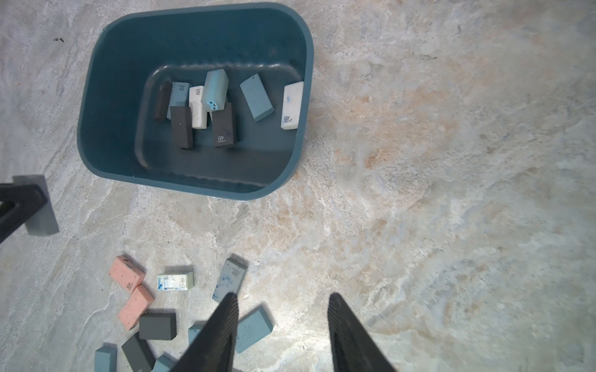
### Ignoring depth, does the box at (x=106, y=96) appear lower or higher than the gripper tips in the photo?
higher

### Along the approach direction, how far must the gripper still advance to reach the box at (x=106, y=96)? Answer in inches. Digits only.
7.7

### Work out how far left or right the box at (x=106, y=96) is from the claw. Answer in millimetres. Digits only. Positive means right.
-208

